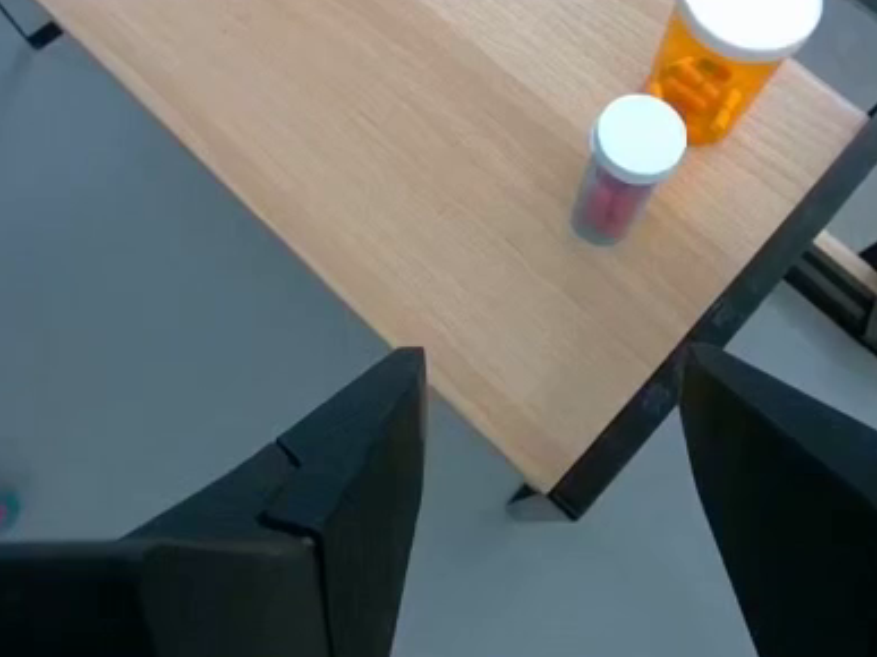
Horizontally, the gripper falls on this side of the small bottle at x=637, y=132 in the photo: left
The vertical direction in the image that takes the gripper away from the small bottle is down.
